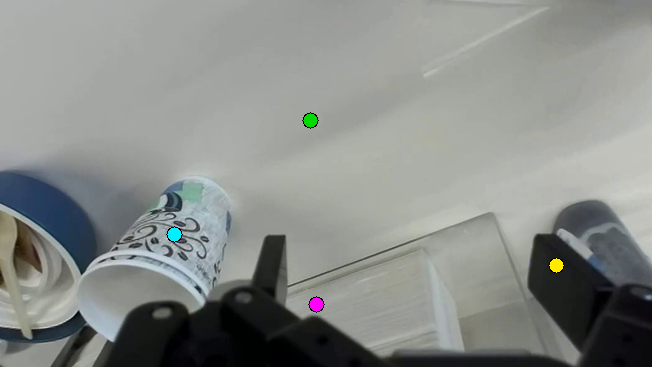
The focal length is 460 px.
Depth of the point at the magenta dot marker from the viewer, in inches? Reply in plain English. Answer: About 16.4 inches.
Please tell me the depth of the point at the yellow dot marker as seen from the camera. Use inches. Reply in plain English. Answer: Approximately 5.6 inches.
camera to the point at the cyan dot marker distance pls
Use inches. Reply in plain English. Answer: Its depth is about 12.1 inches.
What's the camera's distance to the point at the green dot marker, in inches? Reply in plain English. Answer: The point at the green dot marker sits about 13.8 inches away.
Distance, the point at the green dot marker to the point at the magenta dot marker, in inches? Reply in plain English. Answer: ~6.8 inches
